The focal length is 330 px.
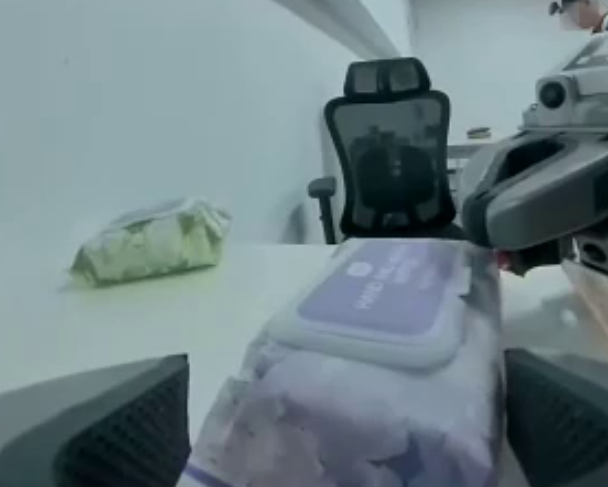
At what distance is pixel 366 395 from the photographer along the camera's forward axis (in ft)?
0.22

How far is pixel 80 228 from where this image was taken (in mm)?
463

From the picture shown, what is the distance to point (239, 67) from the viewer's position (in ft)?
2.70

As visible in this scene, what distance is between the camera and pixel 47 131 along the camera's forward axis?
16.00 inches

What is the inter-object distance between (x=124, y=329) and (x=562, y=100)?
1.211 ft

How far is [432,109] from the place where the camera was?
1.25m

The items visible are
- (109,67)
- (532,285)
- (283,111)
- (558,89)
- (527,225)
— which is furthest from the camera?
(283,111)

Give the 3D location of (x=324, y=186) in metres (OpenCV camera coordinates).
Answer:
(0.062, -0.174, 1.005)

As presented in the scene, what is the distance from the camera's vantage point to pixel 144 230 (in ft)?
1.15

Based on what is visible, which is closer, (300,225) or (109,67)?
(109,67)

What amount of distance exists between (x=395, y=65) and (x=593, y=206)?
4.500 ft

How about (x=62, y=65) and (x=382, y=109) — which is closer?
(x=62, y=65)

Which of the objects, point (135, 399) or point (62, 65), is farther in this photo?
point (62, 65)

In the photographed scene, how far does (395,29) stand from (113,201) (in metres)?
2.84

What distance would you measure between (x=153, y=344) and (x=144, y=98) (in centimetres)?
49.6

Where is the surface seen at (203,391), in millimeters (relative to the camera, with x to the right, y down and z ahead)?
(-60, 88, 195)

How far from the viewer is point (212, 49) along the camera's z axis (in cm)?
72.0

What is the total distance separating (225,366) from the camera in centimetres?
21.4

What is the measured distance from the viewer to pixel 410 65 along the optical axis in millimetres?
1208

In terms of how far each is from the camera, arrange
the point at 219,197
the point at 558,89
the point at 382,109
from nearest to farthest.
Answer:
the point at 558,89, the point at 219,197, the point at 382,109

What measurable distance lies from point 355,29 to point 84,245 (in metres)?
2.12

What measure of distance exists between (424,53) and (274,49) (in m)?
3.61

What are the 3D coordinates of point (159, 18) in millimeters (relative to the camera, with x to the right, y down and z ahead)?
(-307, -437, 563)
